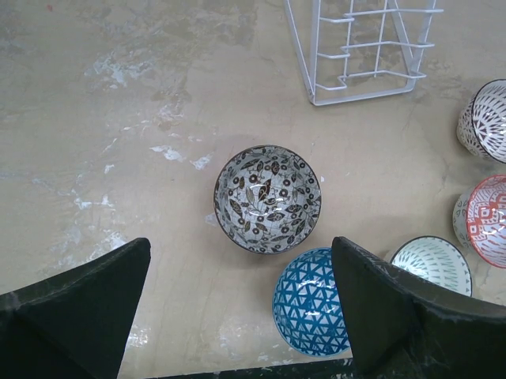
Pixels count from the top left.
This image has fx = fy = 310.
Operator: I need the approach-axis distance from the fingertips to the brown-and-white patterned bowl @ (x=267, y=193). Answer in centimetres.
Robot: I'd say 17.2 centimetres.
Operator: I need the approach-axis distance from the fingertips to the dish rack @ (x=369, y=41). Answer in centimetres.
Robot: I'd say 37.3 centimetres.
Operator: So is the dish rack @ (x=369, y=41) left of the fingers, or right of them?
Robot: right
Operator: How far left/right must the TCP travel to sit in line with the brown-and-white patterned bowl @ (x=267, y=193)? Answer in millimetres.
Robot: Maybe 22 millimetres right.
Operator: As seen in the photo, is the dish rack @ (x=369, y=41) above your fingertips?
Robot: Yes.
